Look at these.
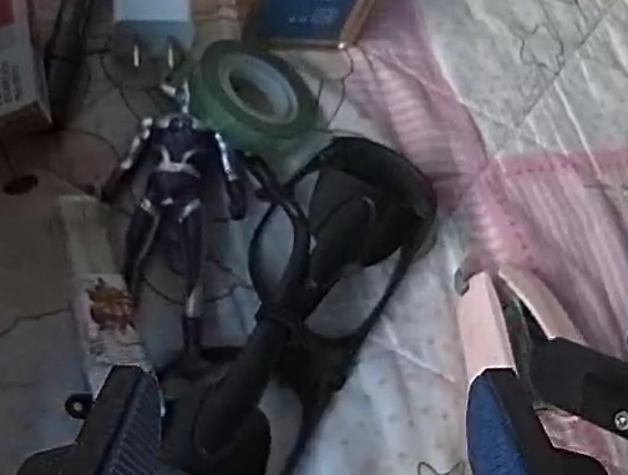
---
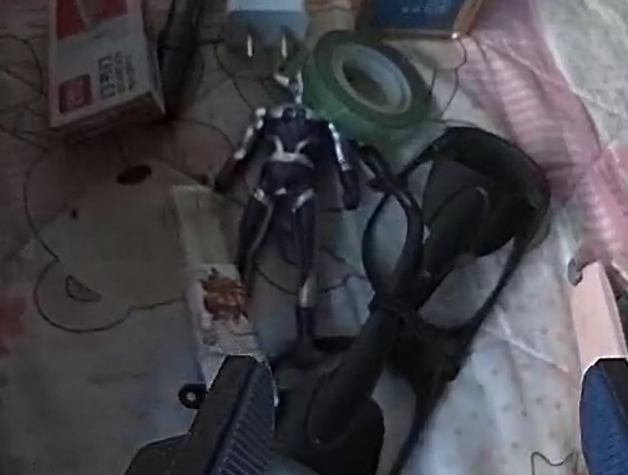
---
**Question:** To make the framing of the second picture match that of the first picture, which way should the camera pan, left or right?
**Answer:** Right.

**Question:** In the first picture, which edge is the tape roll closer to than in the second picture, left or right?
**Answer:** Left.

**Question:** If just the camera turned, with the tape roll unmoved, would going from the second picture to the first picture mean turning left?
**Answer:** No.

